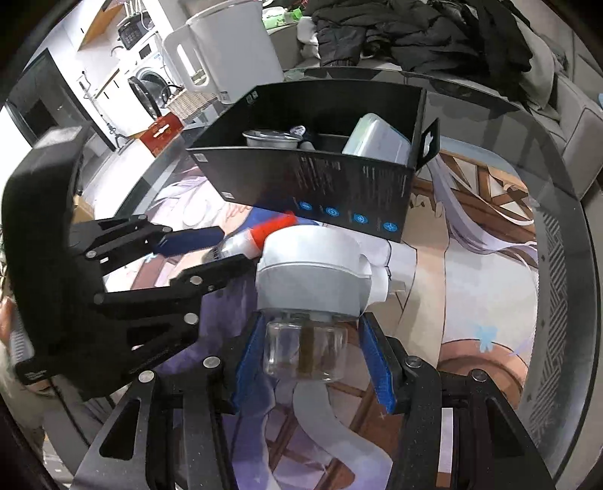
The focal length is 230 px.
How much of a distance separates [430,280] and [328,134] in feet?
0.599

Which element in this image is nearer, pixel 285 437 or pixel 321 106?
pixel 285 437

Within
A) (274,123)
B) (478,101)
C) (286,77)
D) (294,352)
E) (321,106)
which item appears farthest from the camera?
(286,77)

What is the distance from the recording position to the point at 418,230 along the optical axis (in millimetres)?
161

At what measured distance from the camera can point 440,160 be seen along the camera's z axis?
0.612 ft

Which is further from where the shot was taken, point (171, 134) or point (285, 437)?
point (171, 134)

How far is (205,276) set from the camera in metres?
0.132

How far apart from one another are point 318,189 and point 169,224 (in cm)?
18.5

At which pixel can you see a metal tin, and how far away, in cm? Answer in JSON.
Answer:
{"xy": [270, 138], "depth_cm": 18.2}

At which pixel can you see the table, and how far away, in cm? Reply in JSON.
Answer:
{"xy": [471, 302], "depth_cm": 12.9}

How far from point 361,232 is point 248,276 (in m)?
0.092

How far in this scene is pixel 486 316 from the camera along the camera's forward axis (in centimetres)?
12.2

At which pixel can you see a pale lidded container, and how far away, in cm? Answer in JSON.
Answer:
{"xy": [377, 140], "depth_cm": 15.2}

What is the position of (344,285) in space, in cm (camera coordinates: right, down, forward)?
(1.5, 1.1, 10.4)

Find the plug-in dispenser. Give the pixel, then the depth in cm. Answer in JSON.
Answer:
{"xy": [313, 275], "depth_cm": 10.2}

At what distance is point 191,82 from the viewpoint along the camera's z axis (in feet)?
0.985

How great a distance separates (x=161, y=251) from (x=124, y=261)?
0.030m

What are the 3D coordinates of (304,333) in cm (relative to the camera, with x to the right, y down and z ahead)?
(-0.3, 3.1, 9.8)

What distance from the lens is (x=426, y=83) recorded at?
0.292m

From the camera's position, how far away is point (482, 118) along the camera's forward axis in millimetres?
276

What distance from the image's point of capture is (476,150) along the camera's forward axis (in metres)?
0.288
